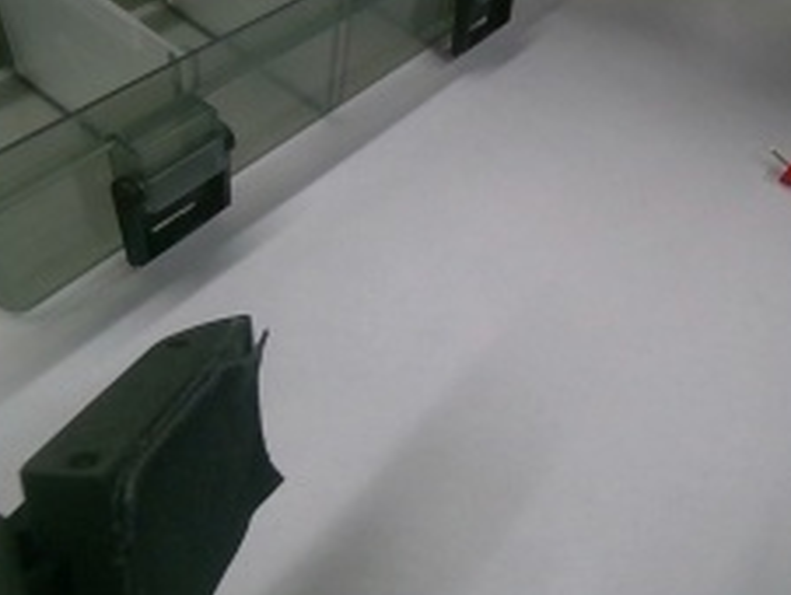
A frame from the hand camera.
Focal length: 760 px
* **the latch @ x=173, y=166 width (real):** 3 centimetres
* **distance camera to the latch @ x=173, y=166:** 15 centimetres
